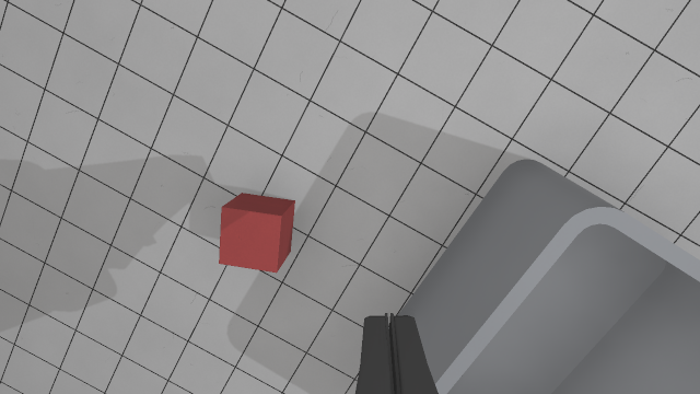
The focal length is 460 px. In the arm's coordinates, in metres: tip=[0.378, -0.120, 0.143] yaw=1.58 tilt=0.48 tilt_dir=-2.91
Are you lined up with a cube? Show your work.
Cube: at (256, 232)
Where the gripper would land: (394, 218)
Error right in the picture ≈ -0.059 m
Error up in the picture ≈ 0.001 m
Picture right, in the arm's axes = (cos(yaw), sin(yaw)) = (cos(1.58), sin(1.58)) = (-0.009, 1.000)
Picture up, in the arm's axes = (-sin(yaw), cos(yaw)) = (-1.000, -0.009)
Move = error right × picture right + error up × picture up = -0.059 × (-0.009, 1.000) + 0.001 × (-1.000, -0.009) = (0.000, -0.059) m
New position = tip + move = (0.378, -0.120) + (0.000, -0.059) = (0.378, -0.179) m
Distance to move = √(0.000² + (-0.059)²) = 0.059 m
Lined up (within 0.02 m)? 0.059 ≥ 0.02, so no
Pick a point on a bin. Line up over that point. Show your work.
Bin: at (575, 311)
Where the gripper would land: (394, 218)
Error right in the picture ≈ 0.087 m
Error up in the picture ≈ -0.043 m
Picture right, in the arm's axes = (cos(yaw), sin(yaw)) = (cos(1.58), sin(1.58)) = (-0.009, 1.000)
Picture up, in the arm's axes = (-sin(yaw), cos(yaw)) = (-1.000, -0.009)
Move = error right × picture right + error up × picture up = 0.087 × (-0.009, 1.000) + (-0.043) × (-1.000, -0.009) = (0.042, 0.087) m
New position = tip + move = (0.378, -0.120) + (0.042, 0.087) = (0.420, -0.033) m
Distance to move = √(0.042² + 0.087²) = 0.097 m
Lined up already (within 0.02 m)? 0.097 ≥ 0.02, so no
